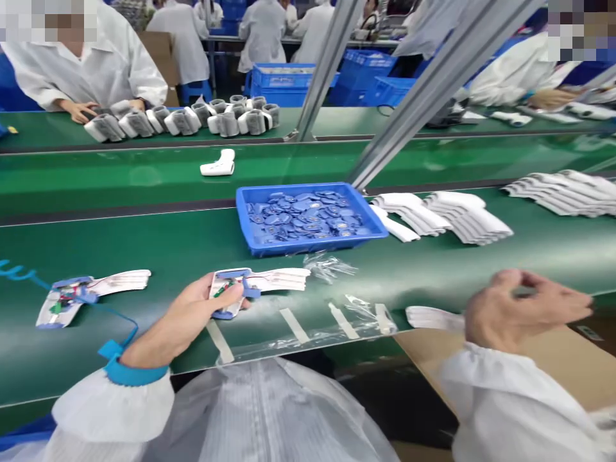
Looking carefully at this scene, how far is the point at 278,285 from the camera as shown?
296mm

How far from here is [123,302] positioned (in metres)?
0.247

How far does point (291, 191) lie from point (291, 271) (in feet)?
0.759

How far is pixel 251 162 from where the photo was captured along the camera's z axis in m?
0.786

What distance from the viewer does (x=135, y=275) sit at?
0.266m

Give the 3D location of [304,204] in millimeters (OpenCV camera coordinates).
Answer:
(-10, -73, 438)

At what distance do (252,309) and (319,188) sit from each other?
34.1cm

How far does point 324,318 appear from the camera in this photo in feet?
1.119

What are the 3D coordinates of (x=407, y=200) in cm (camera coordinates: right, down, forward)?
(21.4, -9.3, 54.5)

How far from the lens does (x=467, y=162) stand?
1.973m

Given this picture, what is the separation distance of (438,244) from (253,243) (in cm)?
40.6

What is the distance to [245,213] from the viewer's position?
0.344 meters

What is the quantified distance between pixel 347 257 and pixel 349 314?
13.2 cm

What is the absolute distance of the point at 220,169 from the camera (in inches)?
18.71

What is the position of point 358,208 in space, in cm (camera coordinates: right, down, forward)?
(9.3, -5.9, 44.3)

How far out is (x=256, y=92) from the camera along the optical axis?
1499 mm
